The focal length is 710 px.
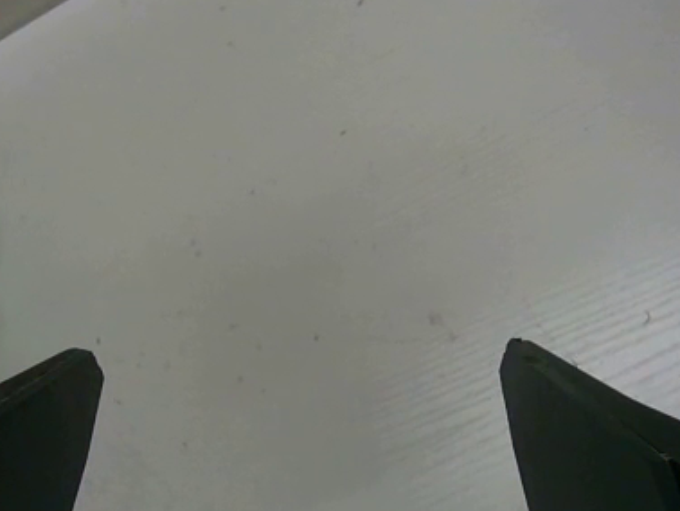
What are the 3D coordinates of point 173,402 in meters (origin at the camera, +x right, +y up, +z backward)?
(-0.088, -0.077, -0.370)

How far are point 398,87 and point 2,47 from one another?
1.025 feet

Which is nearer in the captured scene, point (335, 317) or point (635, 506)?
point (635, 506)

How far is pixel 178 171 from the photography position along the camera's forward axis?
42.4 cm

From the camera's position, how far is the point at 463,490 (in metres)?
0.31

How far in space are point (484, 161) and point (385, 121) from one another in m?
0.06

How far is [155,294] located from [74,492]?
26.9cm

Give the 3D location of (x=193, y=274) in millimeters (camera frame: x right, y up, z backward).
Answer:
(-82, -11, -395)

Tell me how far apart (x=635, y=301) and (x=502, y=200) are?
0.08 m

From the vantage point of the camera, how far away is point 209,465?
1.151 ft

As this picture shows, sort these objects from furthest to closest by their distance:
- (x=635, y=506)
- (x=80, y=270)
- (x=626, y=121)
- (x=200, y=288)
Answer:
(x=80, y=270) → (x=200, y=288) → (x=626, y=121) → (x=635, y=506)

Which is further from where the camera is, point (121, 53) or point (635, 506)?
point (121, 53)

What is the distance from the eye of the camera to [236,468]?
346 mm

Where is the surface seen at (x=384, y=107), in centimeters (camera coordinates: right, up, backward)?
(2.4, 8.2, -39.6)

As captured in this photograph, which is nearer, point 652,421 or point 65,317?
point 652,421

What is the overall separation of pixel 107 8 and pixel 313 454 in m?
0.35

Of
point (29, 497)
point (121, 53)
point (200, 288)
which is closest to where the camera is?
point (29, 497)

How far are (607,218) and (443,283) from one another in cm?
8.2

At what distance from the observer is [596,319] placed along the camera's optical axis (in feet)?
1.05

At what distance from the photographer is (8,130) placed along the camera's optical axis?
0.48 metres

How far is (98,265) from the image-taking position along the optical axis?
0.42m

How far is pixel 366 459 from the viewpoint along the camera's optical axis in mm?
328

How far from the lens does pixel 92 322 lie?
1.325 feet
